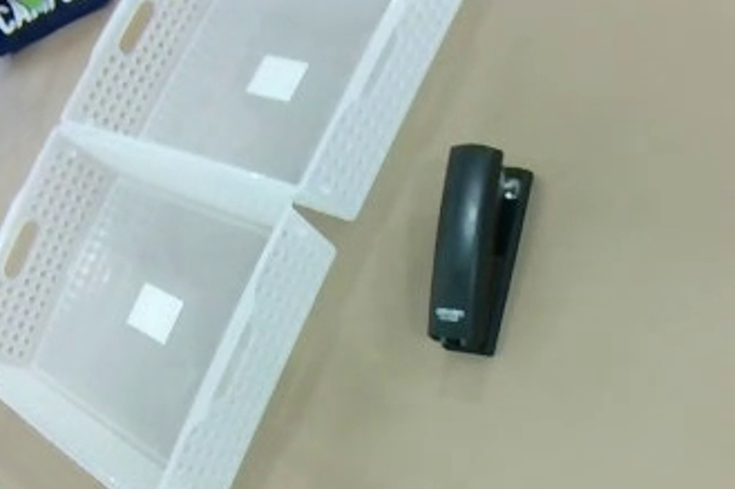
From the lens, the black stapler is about 45 centimetres away.
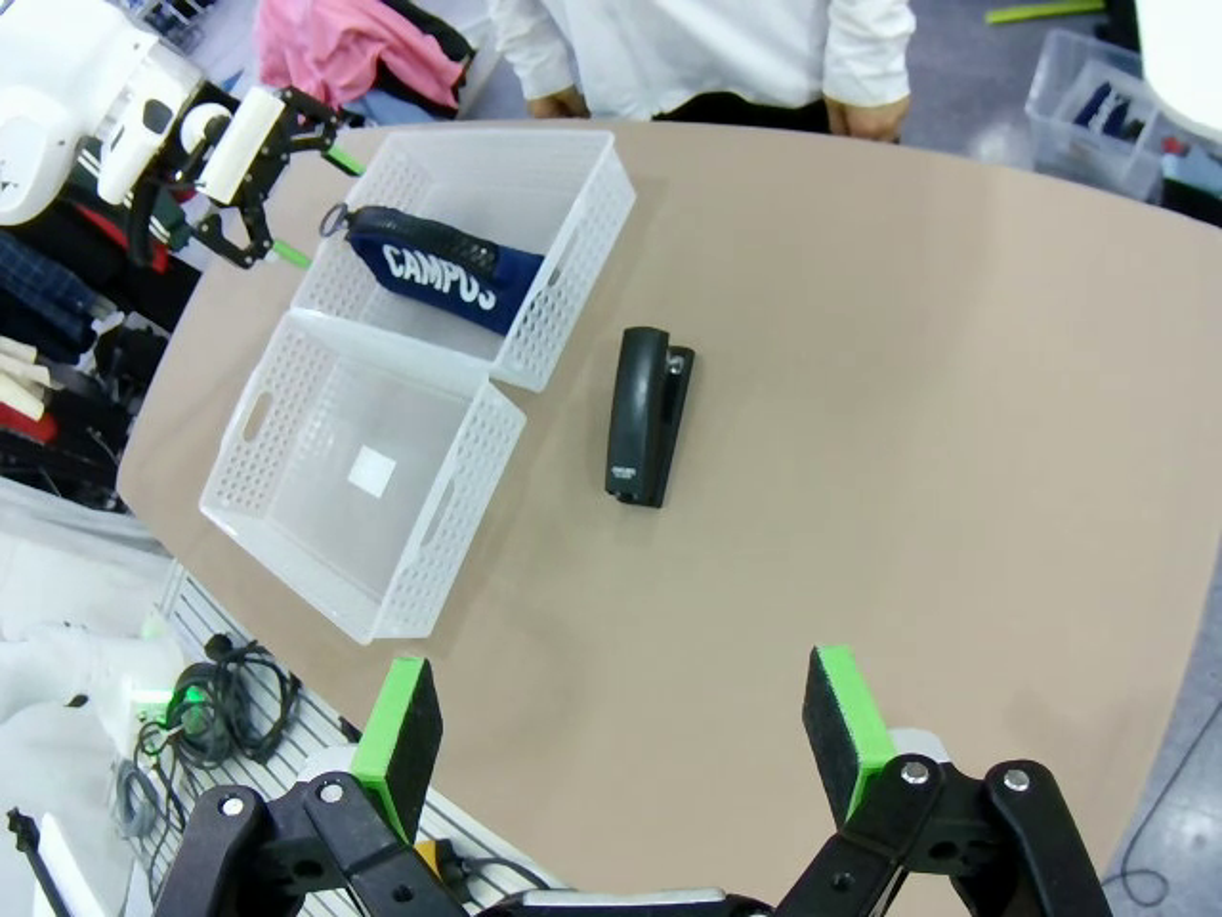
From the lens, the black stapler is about 45 centimetres away.
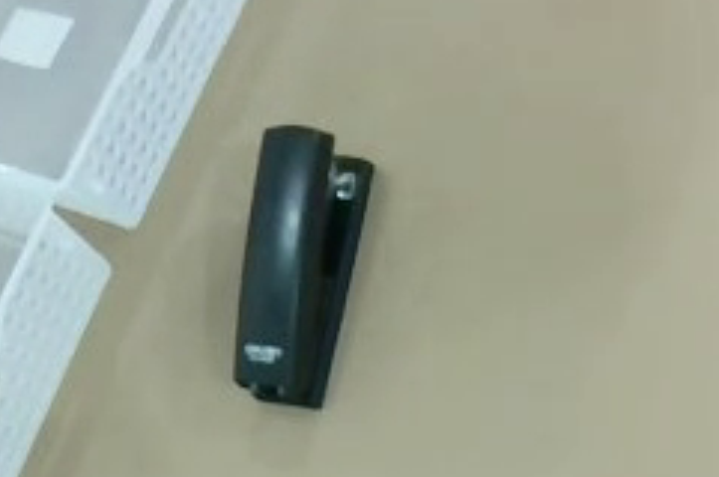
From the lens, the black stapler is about 45 centimetres away.
